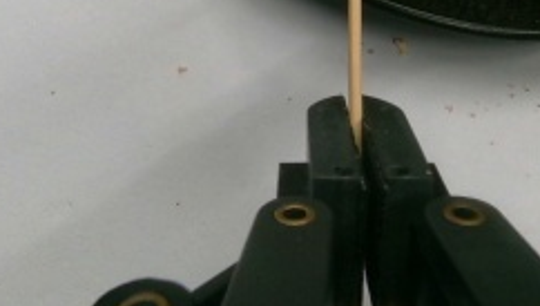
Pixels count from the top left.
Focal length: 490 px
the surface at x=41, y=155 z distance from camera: 14 centimeters
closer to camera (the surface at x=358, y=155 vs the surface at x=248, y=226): the surface at x=358, y=155
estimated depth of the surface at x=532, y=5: 15 centimeters
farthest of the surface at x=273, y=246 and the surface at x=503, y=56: the surface at x=503, y=56
